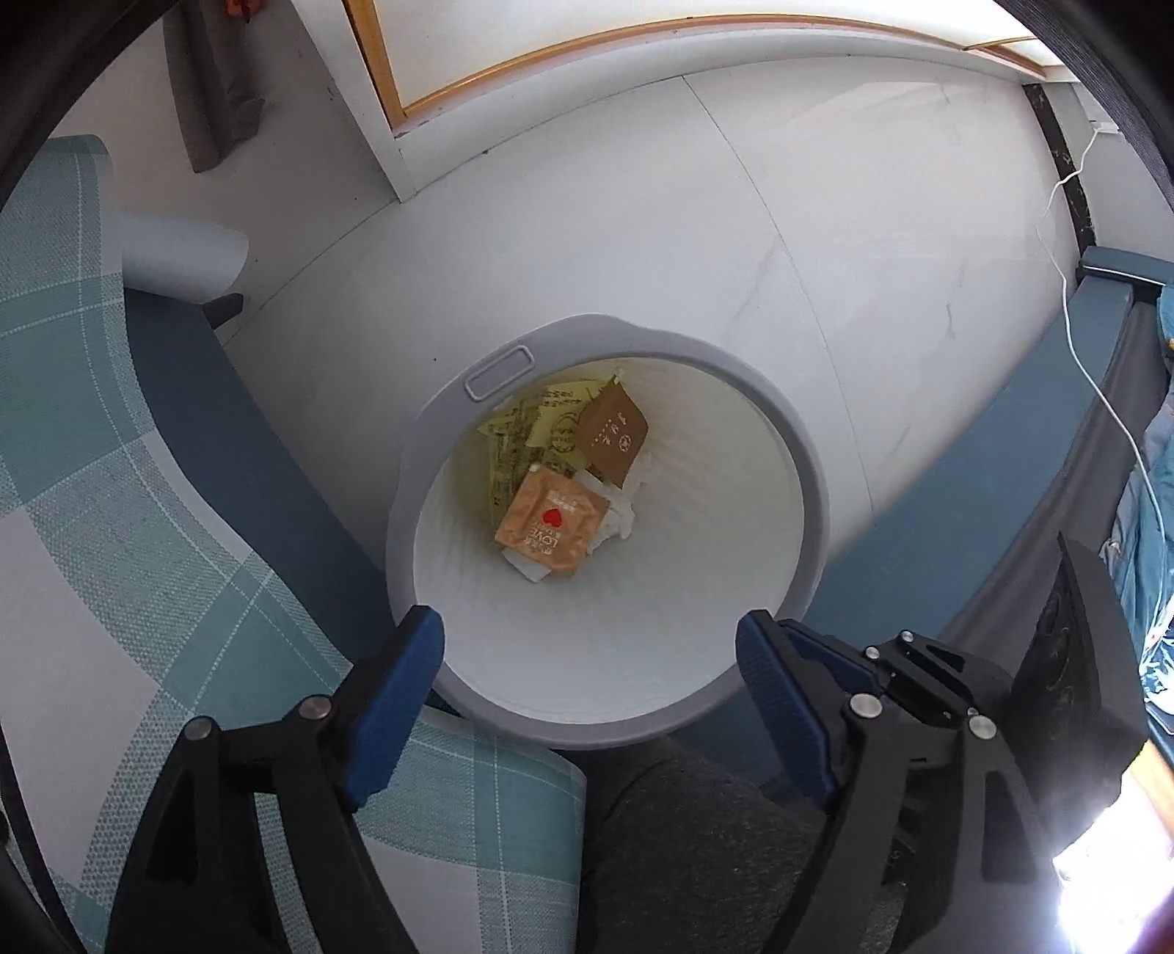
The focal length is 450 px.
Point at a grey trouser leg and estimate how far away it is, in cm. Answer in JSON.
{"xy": [698, 845], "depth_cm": 17.3}
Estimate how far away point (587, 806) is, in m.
0.232
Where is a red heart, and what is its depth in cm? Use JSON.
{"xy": [552, 519], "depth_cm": 31.8}
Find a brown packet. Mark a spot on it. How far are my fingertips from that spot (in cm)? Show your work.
Where the fingertips would meet: at (585, 618), depth ≈ 13.1 cm
Brown packet: at (613, 439), depth ≈ 33.5 cm
Forward = object depth - fingertip depth = 33.5 - 13.1 = 20.4 cm
Right of the fingertips ≈ 2.1 cm
Down from the fingertips ≈ -8.0 cm
Total distance = sqrt(forward^2 + right^2 + down^2) = sqrt(20.4^2 + 2.1^2 + (-8.0)^2) = 22.0 cm
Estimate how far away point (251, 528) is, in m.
0.162
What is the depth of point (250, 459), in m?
0.186
